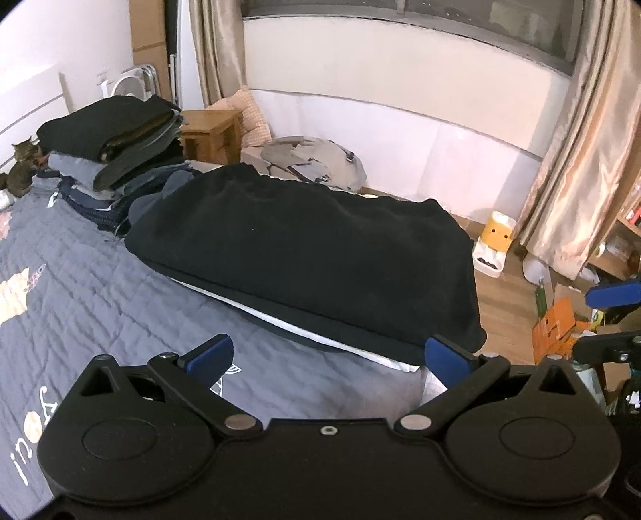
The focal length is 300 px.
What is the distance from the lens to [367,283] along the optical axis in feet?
1.197

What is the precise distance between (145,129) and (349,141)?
37.54 inches

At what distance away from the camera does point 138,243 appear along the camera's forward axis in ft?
1.273

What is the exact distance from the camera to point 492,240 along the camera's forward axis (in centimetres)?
119.8

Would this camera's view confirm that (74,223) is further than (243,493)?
Yes

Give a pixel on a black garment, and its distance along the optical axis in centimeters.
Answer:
(305, 256), 38.5 centimeters

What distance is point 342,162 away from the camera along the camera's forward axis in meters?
1.186

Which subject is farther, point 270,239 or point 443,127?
point 443,127

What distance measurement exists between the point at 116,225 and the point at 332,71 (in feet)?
3.407

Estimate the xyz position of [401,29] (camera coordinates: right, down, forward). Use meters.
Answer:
(0.280, -0.905, 0.869)

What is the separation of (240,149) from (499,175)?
3.894 ft

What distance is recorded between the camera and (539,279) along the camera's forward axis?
109.3 cm

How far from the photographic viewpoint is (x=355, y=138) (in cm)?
127.4

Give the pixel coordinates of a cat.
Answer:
[22, 168]

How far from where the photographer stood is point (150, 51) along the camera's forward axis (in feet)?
3.775

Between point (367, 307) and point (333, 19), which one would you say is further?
point (333, 19)

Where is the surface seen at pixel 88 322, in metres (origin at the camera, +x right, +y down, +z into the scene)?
(-0.427, 0.105, 0.397)

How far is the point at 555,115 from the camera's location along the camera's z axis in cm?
81.8

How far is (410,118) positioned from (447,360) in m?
1.232
